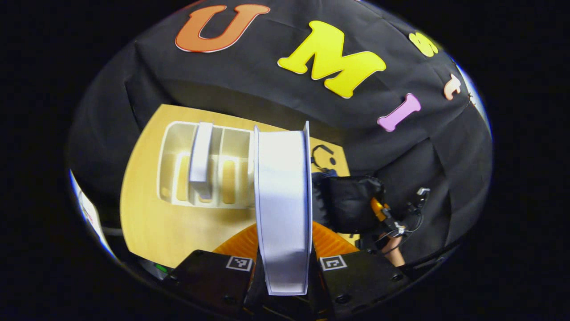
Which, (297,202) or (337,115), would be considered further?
(337,115)

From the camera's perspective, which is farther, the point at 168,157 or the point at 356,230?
the point at 356,230

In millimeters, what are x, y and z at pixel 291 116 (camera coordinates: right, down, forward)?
(29, -237, 604)

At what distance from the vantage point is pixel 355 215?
1.460 ft

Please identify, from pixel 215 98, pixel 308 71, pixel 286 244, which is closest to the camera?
pixel 286 244

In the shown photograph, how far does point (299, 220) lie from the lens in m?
0.10

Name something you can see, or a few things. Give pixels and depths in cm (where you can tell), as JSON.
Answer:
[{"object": "wooden table", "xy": [147, 223]}, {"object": "dark mass", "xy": [347, 203], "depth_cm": 47.4}, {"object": "white book", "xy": [283, 209], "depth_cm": 9.8}]

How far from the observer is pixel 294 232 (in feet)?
0.31

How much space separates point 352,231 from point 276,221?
0.50m

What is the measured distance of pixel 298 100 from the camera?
0.51 metres

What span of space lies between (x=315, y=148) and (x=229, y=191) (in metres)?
0.50

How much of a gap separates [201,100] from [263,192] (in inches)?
23.99

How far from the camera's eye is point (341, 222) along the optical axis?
1.571 feet

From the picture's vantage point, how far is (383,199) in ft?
1.24

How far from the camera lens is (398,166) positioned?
2.351 ft

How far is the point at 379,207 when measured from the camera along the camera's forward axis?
0.36 meters

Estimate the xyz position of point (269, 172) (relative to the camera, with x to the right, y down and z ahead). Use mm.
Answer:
(-11, 8, 104)

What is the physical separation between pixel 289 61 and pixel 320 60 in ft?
0.33
